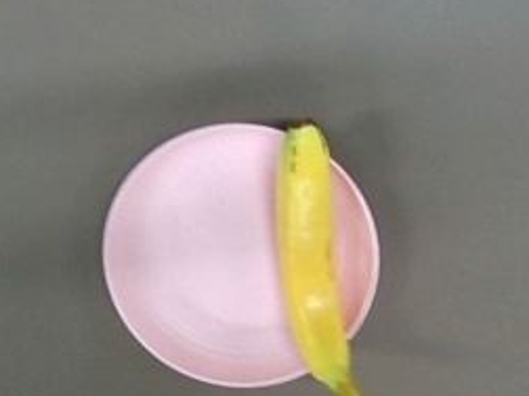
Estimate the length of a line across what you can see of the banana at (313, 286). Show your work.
Real size ~ 18.0 cm
Edge pixels: (294, 126), (326, 386)
Size in the image = sqrt((326 - 294)**2 + (386 - 126)**2) = 262 px
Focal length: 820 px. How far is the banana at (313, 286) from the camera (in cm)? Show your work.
Depth = focal length * real size / size in the image = 820 * 18.0 / 262 = 56.3 cm
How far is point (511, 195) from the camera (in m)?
0.600
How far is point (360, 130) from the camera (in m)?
0.593
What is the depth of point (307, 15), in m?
0.580
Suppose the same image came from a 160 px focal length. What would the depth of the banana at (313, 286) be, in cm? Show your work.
Depth = focal length * real size / size in the image = 160 * 18.0 / 262 = 11.0 cm
